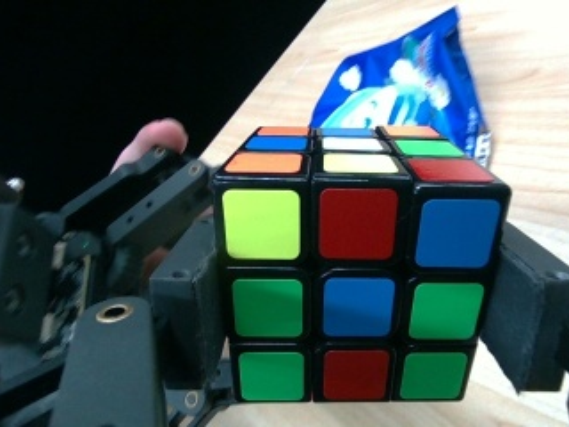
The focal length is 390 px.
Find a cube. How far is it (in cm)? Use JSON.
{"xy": [358, 267], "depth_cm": 7.9}
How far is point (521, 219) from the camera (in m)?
0.22
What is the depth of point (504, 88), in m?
0.28
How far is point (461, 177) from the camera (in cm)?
7.7
